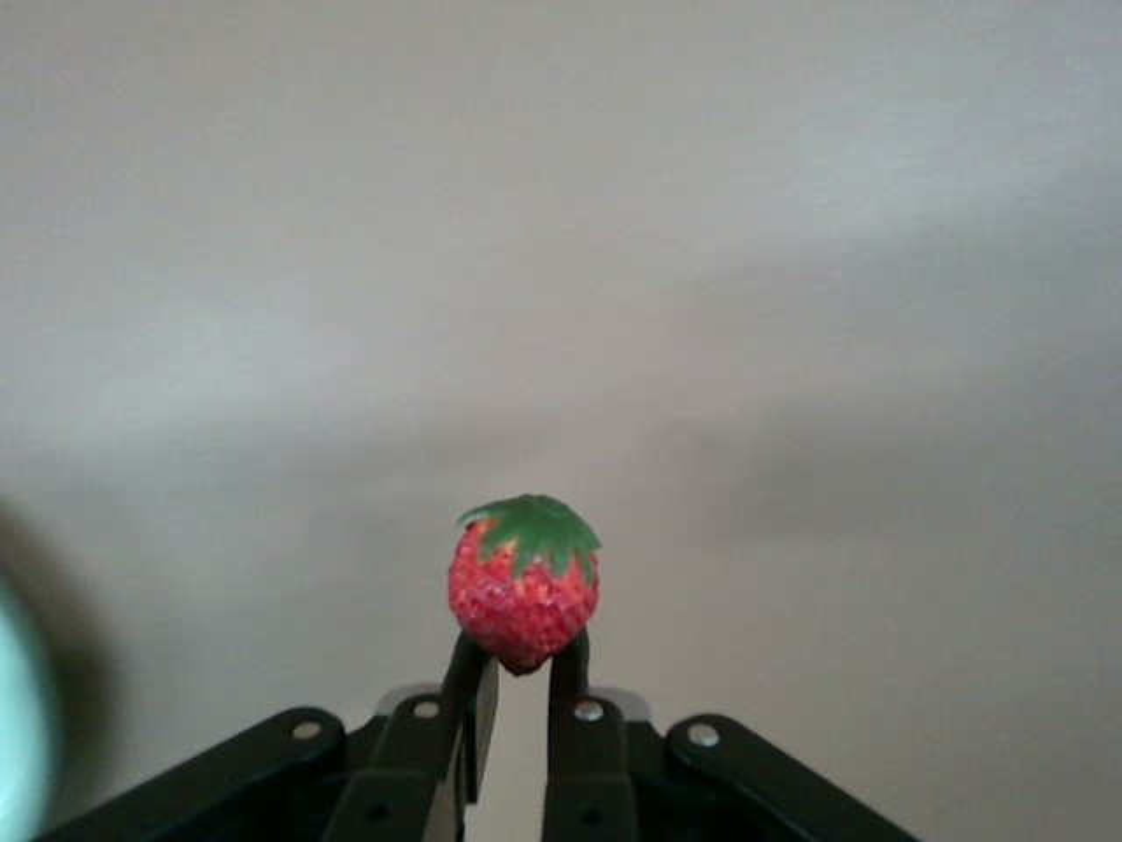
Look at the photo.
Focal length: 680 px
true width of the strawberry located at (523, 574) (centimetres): 3.5
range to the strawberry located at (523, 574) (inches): 5.2
